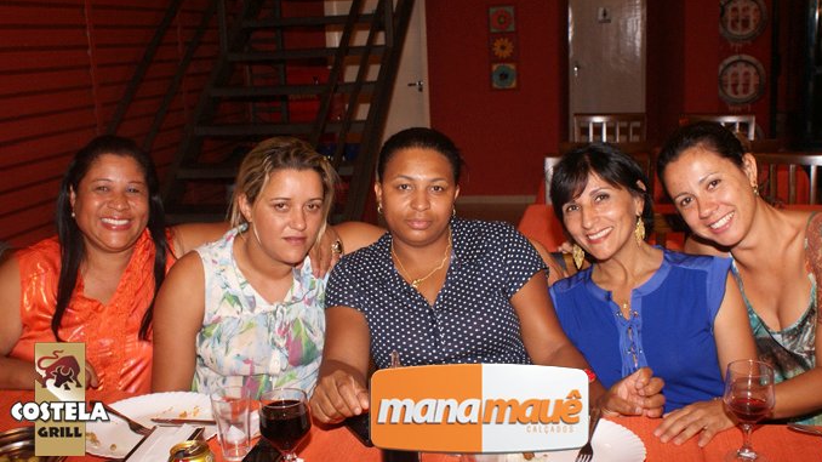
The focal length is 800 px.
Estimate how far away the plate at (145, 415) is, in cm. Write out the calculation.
Edges: (85, 433), (216, 427)
Physical size ≈ 22.3 cm
Apparent size = √((216 - 85)² + (433 - 427)²) = 131 px
Depth = focal length · physical size / apparent size = 800 · 22.3 / 131 = 136.2 cm
